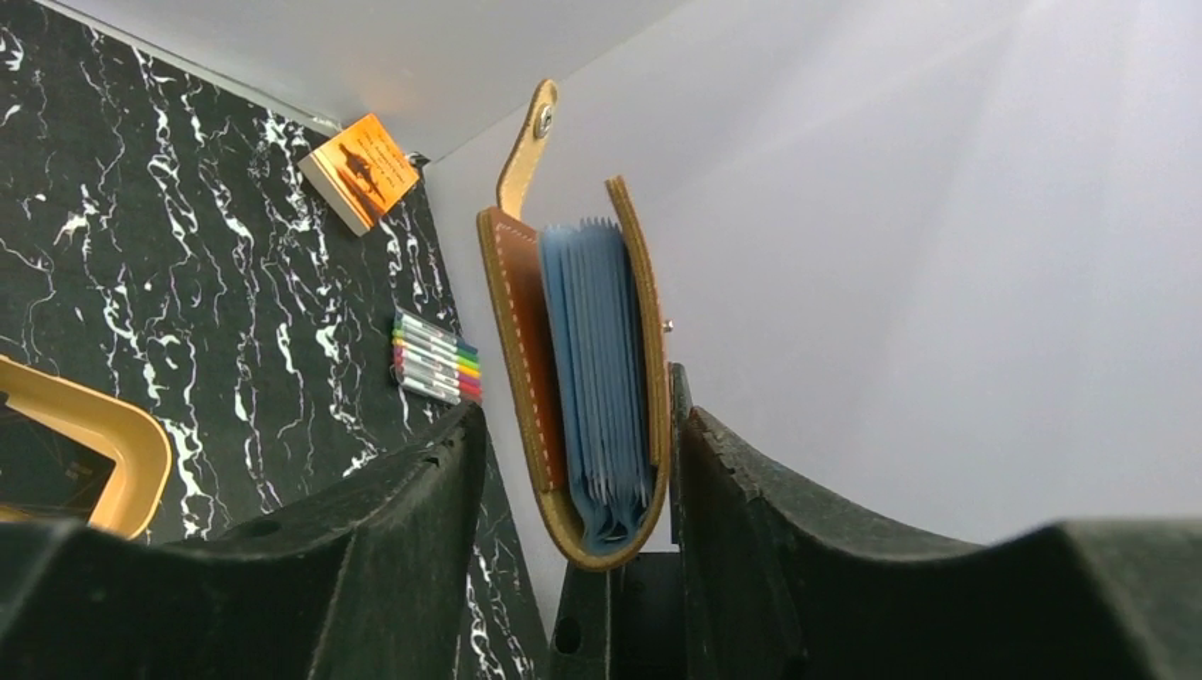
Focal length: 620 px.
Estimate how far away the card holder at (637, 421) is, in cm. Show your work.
Real size ≈ 3.0 cm
Opposite edges: (502, 341), (658, 307)
Size in the image = √((658 − 502)² + (341 − 307)²) = 160 px
Depth = focal length × real size / size in the image = 620 × 3.0 / 160 = 11.6 cm
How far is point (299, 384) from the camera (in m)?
0.592
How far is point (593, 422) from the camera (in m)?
0.115
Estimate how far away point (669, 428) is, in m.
0.116
